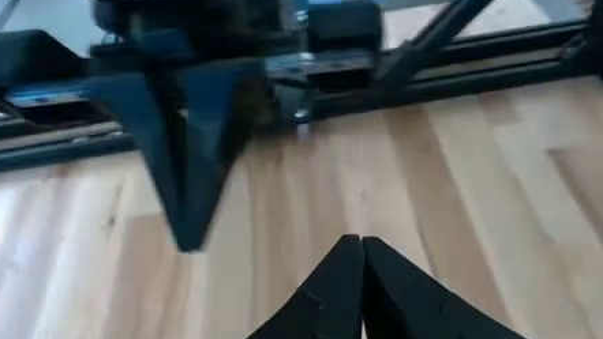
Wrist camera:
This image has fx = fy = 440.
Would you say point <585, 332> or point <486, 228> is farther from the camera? point <486, 228>
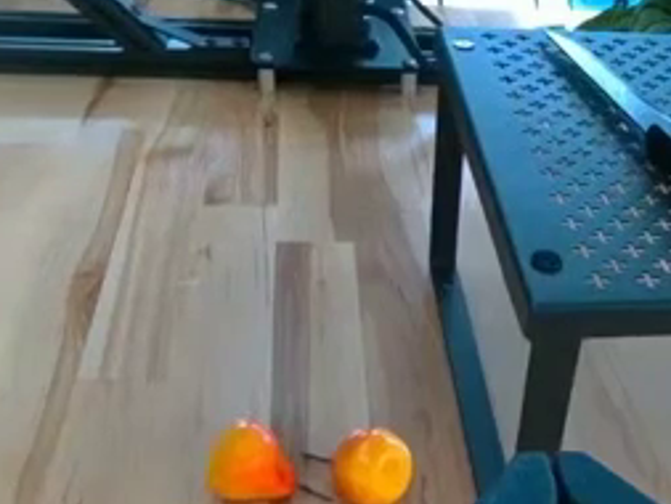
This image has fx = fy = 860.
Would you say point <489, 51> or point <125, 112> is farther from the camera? point <125, 112>
